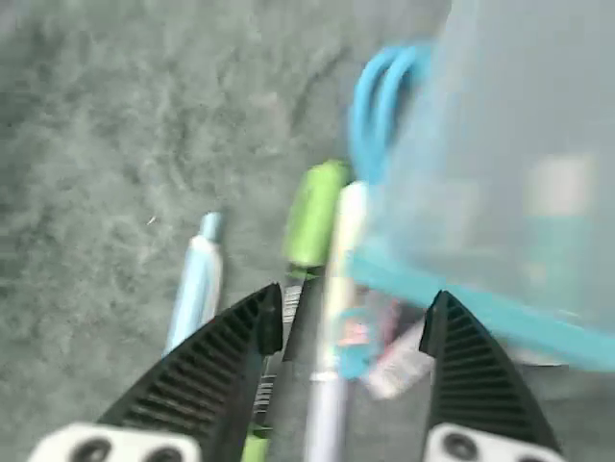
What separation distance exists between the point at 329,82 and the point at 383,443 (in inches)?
6.12

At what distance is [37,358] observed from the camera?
188 mm

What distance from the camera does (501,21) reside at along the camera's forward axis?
0.558ft

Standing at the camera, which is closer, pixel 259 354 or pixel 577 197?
pixel 259 354

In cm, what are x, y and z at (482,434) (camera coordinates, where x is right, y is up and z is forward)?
(3.1, -3.5, 7.5)

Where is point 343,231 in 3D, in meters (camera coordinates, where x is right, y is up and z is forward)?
(0.016, -0.002, 0.175)

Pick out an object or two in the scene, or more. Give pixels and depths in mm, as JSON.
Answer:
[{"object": "white pen", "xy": [338, 269], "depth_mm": 176}, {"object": "green pen", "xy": [312, 206], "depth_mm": 172}]

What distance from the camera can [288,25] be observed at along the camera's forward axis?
0.173m

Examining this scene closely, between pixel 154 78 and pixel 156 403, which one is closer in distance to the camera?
pixel 156 403

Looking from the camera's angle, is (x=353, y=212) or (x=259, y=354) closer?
(x=259, y=354)

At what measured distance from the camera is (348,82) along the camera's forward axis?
17.5 cm

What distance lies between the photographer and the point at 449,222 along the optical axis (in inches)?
7.03

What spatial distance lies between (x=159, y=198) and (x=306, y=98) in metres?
0.073

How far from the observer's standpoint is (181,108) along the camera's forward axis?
18.0 centimetres

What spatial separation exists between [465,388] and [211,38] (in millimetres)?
154

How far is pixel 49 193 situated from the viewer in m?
0.182

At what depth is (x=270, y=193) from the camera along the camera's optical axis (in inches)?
7.11

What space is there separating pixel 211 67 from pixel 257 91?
0.020 meters
